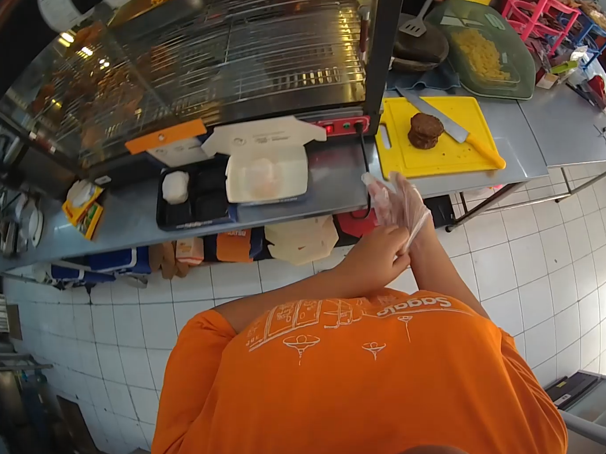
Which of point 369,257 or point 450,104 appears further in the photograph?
point 450,104

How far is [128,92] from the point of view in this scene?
54.0cm

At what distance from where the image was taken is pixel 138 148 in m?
0.534

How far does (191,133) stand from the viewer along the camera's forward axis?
1.742ft

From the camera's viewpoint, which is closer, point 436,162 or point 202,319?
point 202,319

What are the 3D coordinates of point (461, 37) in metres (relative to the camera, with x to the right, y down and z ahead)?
(0.542, -0.674, 0.660)

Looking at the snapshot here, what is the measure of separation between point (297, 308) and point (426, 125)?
55.1cm

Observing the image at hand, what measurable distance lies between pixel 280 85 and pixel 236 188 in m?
0.270

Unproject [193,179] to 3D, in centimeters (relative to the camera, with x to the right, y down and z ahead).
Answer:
(-29.7, -12.4, 68.5)

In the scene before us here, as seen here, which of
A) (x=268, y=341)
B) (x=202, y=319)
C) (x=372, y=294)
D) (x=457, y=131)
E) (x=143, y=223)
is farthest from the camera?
(x=143, y=223)

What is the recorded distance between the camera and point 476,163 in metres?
0.601

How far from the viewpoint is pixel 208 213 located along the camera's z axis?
68.2cm

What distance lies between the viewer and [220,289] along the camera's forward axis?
147.7 centimetres

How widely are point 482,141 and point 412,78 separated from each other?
0.928 feet

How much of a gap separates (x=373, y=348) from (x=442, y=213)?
132.3 centimetres

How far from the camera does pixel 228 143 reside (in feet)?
1.958

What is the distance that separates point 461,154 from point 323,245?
2.148ft

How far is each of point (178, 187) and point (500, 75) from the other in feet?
3.400

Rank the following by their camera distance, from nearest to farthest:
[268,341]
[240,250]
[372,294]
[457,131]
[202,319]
[268,341]
[202,319]
[372,294]
[457,131]
[240,250]

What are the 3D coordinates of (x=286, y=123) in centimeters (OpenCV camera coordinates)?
(-3.9, -22.2, 55.8)

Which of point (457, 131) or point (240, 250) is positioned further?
point (240, 250)

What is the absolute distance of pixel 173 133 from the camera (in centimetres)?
52.5

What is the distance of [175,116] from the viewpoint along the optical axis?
59.9 cm
